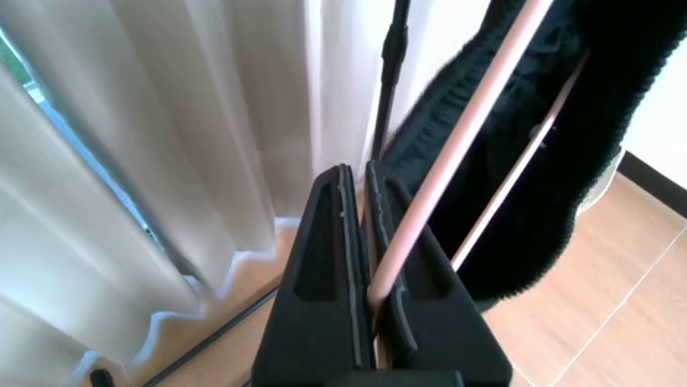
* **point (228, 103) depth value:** 0.74 meters
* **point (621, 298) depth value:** 1.22 meters
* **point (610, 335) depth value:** 1.16 meters
